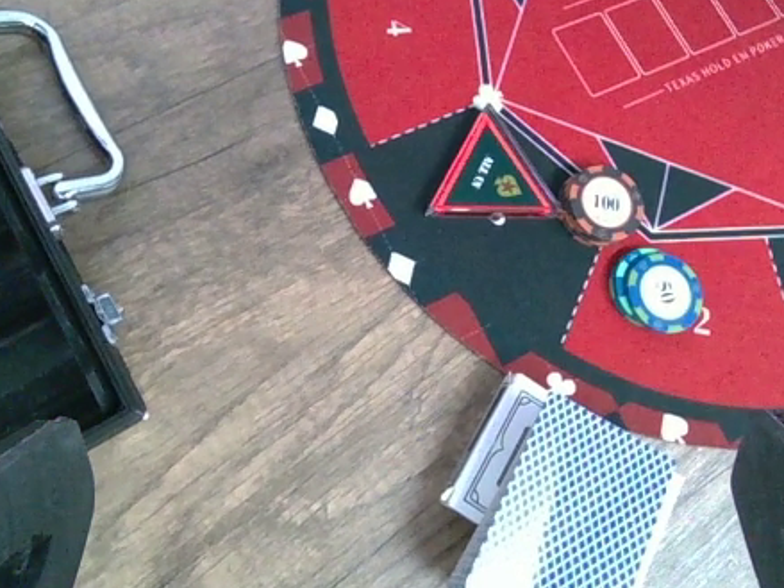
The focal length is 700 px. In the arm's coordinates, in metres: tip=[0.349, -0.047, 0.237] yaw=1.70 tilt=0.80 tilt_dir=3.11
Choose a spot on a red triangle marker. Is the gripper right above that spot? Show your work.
Red triangle marker: pixel (492, 179)
Where the gripper would land: (330, 462)
Offset right in the picture ≈ 0.076 m
Offset up in the picture ≈ 0.134 m
Picture right, in the arm's axes = (cos(yaw), sin(yaw)) = (cos(1.70), sin(1.70)) = (-0.129, 0.992)
Picture up, in the arm's axes = (-sin(yaw), cos(yaw)) = (-0.992, -0.129)
Move = offset right × picture right + offset up × picture up = 0.076 × (-0.129, 0.992) + 0.134 × (-0.992, -0.129) = (-0.143, 0.058) m
Goal = tip + move = (0.349, -0.047) + (-0.143, 0.058) = (0.206, 0.011) m
Length of the move = √((-0.143)² + 0.058²) = 0.154 m
Lined up (within 0.02 m)? 0.154 ≥ 0.02, so no
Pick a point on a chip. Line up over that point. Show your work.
Chip: pixel (602, 206)
Where the gripper would land: (330, 462)
Offset right in the picture ≈ 0.131 m
Offset up in the picture ≈ 0.120 m
Picture right, in the arm's axes = (cos(yaw), sin(yaw)) = (cos(1.70), sin(1.70)) = (-0.129, 0.992)
Picture up, in the arm's axes = (-sin(yaw), cos(yaw)) = (-0.992, -0.129)
Move = offset right × picture right + offset up × picture up = 0.131 × (-0.129, 0.992) + 0.120 × (-0.992, -0.129) = (-0.136, 0.114) m
Goal = tip + move = (0.349, -0.047) + (-0.136, 0.114) = (0.213, 0.067) m
Length of the move = √((-0.136)² + 0.114²) = 0.177 m
Lined up before moving (within 0.02 m)? 0.177 ≥ 0.02, so no
